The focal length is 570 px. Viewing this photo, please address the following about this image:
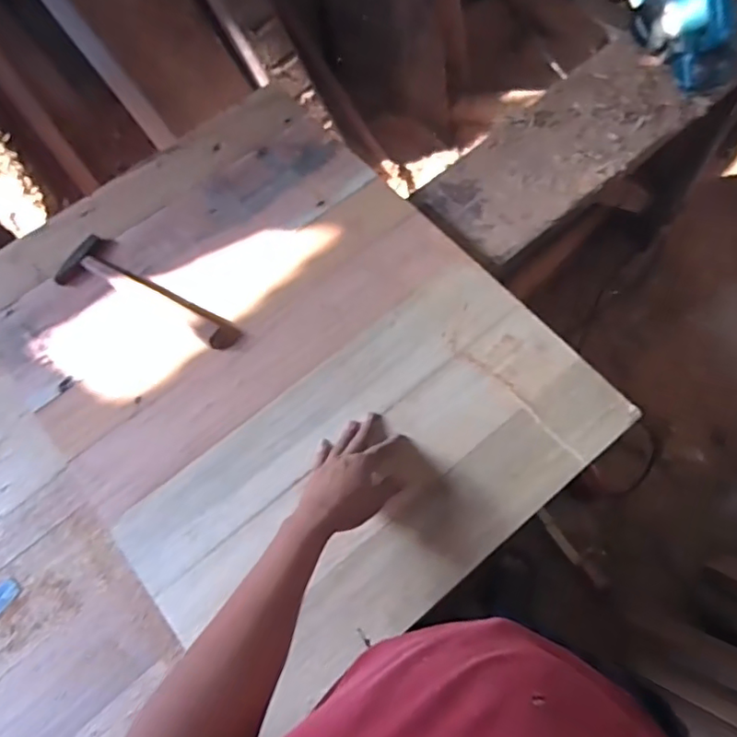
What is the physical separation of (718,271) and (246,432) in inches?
59.55

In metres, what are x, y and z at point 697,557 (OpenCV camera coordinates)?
(0.786, 0.452, 1.362)

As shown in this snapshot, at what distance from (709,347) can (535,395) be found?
1201 mm

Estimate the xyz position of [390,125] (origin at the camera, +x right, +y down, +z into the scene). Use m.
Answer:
(0.059, -0.657, 1.543)

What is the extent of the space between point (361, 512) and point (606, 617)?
3.081 feet

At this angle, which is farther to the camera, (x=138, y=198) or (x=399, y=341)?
(x=138, y=198)

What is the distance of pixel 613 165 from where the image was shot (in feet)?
3.07

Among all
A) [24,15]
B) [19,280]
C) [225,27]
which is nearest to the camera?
[19,280]

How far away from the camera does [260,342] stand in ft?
2.64

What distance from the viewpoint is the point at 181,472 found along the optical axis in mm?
743

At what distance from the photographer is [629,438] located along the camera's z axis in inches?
54.19

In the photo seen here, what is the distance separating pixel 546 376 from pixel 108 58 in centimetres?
103.1

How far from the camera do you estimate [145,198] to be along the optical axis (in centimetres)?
90.3

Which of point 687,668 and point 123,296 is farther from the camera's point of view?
point 687,668

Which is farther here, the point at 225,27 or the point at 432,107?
the point at 432,107

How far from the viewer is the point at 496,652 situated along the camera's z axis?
391 mm

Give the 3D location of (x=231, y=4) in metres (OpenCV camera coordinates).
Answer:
(-0.262, -0.698, 1.093)

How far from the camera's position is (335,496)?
0.60 metres

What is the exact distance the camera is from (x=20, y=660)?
2.284 feet

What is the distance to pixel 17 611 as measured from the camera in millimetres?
716

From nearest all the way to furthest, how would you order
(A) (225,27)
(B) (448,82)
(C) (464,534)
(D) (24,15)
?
1. (C) (464,534)
2. (D) (24,15)
3. (A) (225,27)
4. (B) (448,82)

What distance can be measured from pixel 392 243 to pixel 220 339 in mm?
287

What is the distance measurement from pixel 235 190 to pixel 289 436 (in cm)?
41.7
